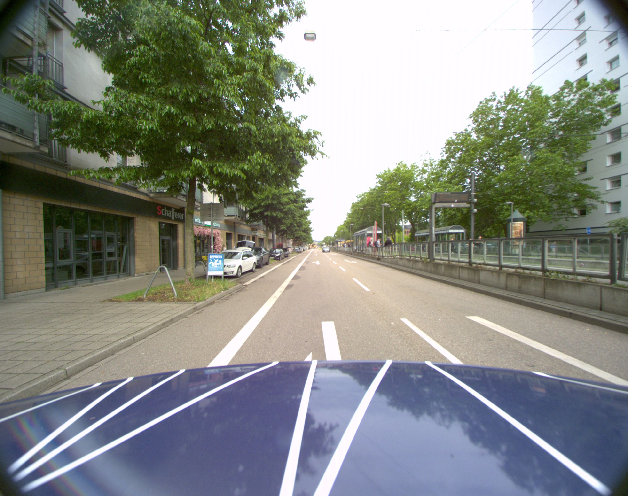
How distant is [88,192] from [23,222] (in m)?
2.30

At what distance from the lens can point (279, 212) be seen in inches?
845

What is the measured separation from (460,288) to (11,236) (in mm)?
13895

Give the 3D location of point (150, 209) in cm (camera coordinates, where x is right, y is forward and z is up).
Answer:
(-875, 1174, 216)

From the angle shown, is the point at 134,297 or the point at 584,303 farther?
the point at 134,297

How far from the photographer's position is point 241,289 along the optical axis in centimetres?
927

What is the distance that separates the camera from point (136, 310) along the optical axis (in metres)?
5.85

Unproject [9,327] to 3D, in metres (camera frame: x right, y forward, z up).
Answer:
(-6.38, 4.60, -1.61)

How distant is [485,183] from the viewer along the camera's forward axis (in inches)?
1181

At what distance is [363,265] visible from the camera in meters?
17.6

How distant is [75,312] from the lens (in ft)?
18.3

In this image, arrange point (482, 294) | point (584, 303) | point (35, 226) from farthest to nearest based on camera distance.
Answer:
point (35, 226), point (482, 294), point (584, 303)

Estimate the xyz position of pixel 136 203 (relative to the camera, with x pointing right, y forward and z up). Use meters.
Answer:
(-8.81, 10.86, 2.31)

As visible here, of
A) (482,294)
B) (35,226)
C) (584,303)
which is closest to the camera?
(584,303)

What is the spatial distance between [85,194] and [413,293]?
12.7m

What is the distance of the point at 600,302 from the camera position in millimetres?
4081

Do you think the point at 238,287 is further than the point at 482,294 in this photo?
Yes

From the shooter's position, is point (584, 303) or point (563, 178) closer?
point (584, 303)

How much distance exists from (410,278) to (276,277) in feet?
23.1

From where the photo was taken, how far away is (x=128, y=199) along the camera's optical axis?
10.4 metres

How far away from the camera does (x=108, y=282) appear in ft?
32.8

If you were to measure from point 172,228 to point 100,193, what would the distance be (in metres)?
5.29

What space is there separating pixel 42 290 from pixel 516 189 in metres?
40.3
